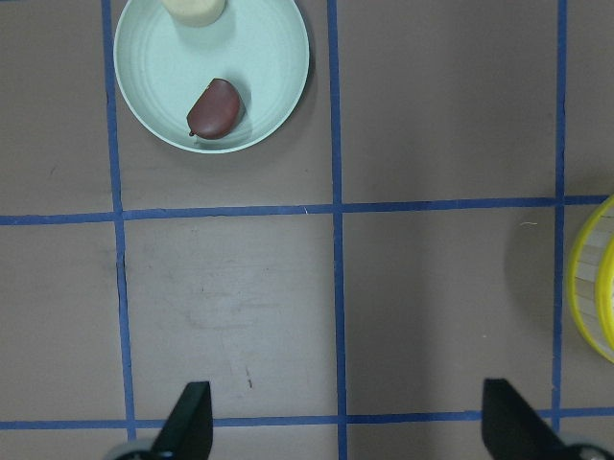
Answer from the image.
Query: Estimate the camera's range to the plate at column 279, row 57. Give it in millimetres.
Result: It's 471 mm away.
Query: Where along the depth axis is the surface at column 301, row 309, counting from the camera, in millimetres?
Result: Maybe 493 mm.
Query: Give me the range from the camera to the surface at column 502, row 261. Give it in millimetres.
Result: Looks like 486 mm.
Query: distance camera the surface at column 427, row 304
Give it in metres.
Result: That's 0.490 m.
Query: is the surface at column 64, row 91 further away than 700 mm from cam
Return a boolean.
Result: False
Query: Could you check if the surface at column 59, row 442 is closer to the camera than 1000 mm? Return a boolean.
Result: True
